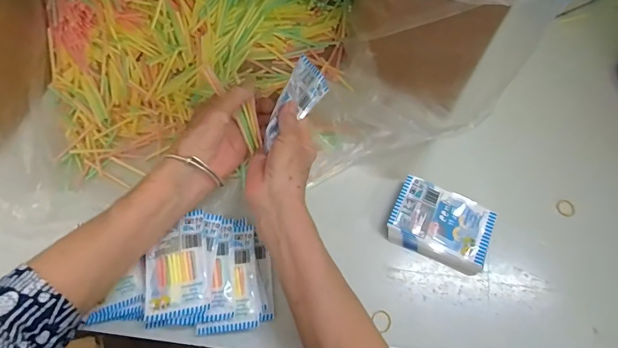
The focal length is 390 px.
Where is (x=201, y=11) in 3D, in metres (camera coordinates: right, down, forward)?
(-0.137, -0.207, 0.502)

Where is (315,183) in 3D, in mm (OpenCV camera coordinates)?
(8, 11, 473)

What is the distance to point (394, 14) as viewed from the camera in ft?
1.292

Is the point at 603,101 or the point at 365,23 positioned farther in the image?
the point at 603,101

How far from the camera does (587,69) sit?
58.0cm

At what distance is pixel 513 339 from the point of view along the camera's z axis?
1.348 feet

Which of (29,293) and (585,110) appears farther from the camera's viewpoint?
(585,110)

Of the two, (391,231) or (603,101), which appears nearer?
(391,231)

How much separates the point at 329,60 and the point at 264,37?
0.088 m

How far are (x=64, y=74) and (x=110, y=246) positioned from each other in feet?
0.878

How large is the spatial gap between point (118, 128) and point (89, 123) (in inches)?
1.37

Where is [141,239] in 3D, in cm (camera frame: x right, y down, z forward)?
(-15.6, 6.1, 36.8)

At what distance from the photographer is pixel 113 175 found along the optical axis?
0.477 m

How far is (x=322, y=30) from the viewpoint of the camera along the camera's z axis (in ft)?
1.698

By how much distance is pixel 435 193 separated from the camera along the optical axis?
1.480 feet

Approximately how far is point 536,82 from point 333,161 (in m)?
0.402

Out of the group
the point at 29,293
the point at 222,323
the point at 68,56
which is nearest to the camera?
the point at 29,293

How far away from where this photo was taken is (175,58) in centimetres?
50.0

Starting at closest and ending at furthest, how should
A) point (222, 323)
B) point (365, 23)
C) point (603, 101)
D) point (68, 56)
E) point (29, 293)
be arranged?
point (29, 293)
point (222, 323)
point (365, 23)
point (68, 56)
point (603, 101)

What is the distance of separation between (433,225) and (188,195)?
26.2 cm

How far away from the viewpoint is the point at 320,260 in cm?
34.8

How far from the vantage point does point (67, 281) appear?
32.7 centimetres

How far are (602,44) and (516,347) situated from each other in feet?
1.436
